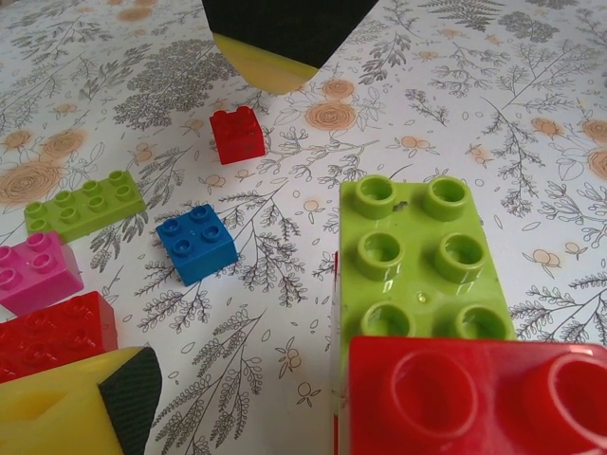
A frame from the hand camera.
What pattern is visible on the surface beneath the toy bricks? The surface bears a botanical pattern of dark line-drawn leaves and branches with pale orange flowers.
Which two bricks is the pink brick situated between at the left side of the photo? The pink brick is situated between a green brick and a red brick.
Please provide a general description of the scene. Several toy building bricks in red, green, blue and pink are spread over a light surface decorated with plant drawings. A large green brick and a red brick appear close to the camera on the right. Yellow and black gripper parts are visible at the top and at the lower left.
What is the Euclidean distance between pixel (404, 437) and the light green brick at (422, 257)? I need it in millimeters. A rough figure will do. Tell me briefly. Roughly 39 mm.
The red brick at (474, 399) and the light green brick at (422, 257): which one is nearer to the camera? Tell me briefly. The red brick is the nearer one.
